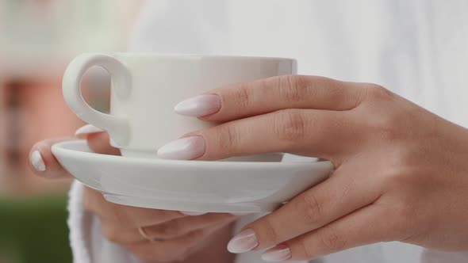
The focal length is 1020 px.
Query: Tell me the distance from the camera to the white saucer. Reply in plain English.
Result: About 0.492 meters from the camera.
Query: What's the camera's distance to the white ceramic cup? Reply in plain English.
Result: The depth is 0.553 meters.
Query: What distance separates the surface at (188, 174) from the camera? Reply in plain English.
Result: Around 0.490 meters.
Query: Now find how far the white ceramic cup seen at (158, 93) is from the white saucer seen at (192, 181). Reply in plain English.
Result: About 0.079 meters apart.
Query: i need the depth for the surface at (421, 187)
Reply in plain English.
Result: Around 0.531 meters.
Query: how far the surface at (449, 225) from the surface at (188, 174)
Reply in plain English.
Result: I'd say 0.156 meters.
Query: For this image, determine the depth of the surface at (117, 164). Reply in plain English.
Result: It's 0.499 meters away.
